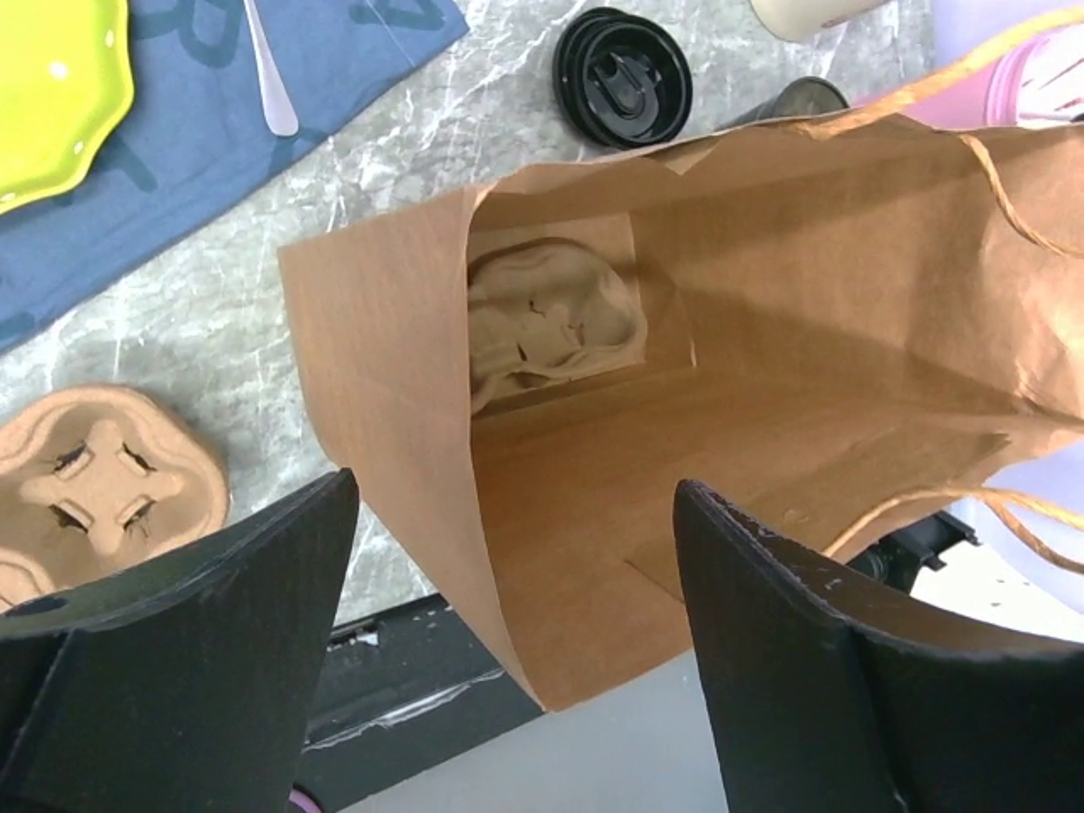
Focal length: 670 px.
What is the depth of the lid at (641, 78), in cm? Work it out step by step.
Actual span ≈ 9.8 cm
Edges: (554, 78), (690, 78)
Apparent span = 690 - 554 = 136 px
Distance = focal length · actual span / apparent span = 670 · 9.8 / 136 = 48.3 cm
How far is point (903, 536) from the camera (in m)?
0.49
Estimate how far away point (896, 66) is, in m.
0.63
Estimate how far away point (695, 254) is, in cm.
44.5
